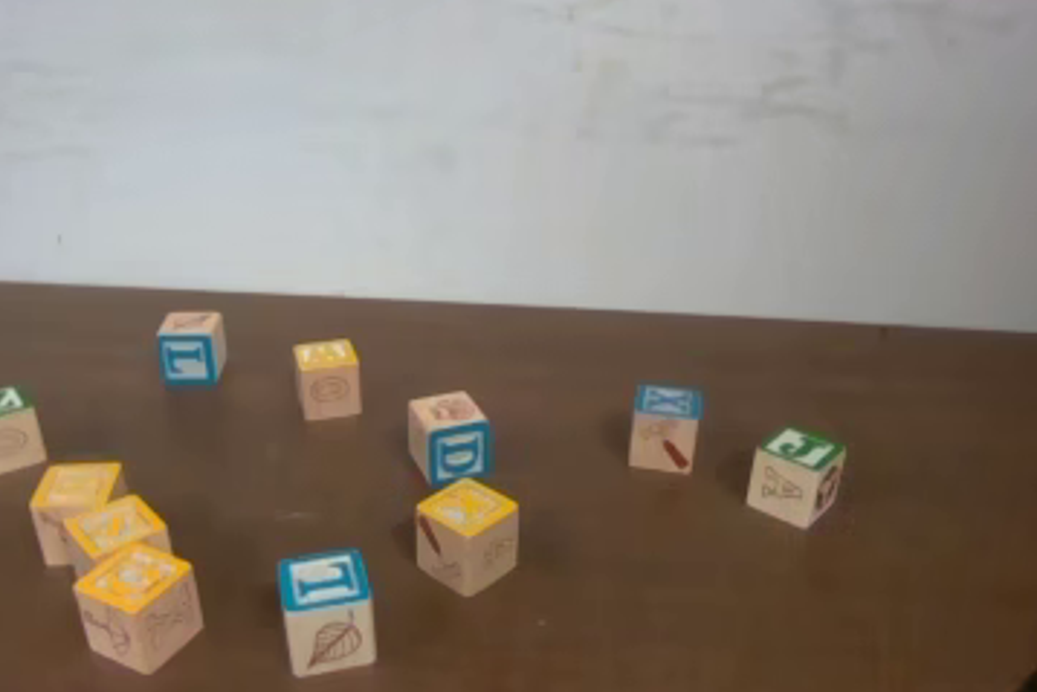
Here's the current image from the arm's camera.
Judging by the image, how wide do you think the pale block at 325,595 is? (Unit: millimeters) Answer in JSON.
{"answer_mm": 29}
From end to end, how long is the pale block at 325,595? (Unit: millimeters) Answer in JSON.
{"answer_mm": 42}
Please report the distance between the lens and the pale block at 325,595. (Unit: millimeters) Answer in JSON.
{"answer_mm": 325}
